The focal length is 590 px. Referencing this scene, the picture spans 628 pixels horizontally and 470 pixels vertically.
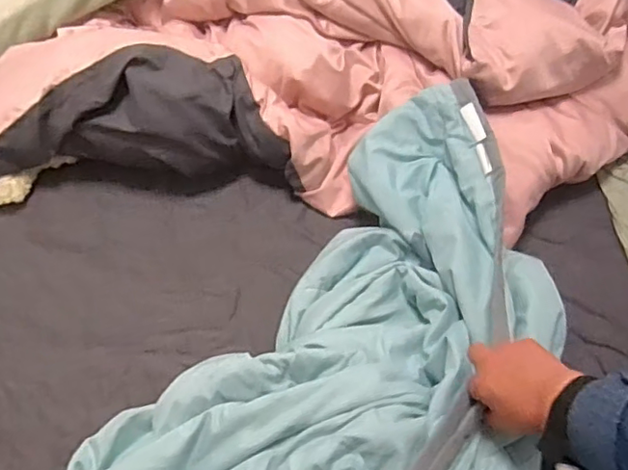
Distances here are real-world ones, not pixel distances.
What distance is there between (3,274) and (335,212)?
516mm

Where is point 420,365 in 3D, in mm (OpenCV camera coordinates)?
(139, 167, 759)

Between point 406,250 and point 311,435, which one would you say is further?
point 406,250

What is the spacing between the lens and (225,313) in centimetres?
93.6

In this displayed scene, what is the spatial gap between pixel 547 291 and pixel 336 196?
394 millimetres

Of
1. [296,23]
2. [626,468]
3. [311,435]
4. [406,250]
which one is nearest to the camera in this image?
[626,468]

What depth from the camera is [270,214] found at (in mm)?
1021

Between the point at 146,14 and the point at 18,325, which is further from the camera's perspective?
the point at 146,14

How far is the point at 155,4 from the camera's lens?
3.592 feet

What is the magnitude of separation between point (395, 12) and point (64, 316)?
0.70 meters

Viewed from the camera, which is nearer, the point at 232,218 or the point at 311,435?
the point at 311,435

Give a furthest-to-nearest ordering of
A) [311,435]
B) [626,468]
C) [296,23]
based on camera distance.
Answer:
[296,23], [311,435], [626,468]

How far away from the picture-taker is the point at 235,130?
95.9cm

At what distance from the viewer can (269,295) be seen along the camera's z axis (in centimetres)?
94.3

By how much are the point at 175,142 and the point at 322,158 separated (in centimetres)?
23.3

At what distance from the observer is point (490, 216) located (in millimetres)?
798

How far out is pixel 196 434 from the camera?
2.393ft

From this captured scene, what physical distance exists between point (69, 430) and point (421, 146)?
64.0cm

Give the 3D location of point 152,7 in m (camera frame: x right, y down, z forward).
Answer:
(-0.291, -0.421, 1.097)

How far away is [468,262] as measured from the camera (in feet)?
2.58

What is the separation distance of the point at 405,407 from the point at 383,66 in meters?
0.60

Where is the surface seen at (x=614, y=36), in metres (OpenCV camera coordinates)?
(0.505, -0.335, 0.908)

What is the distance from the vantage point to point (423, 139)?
36.47 inches
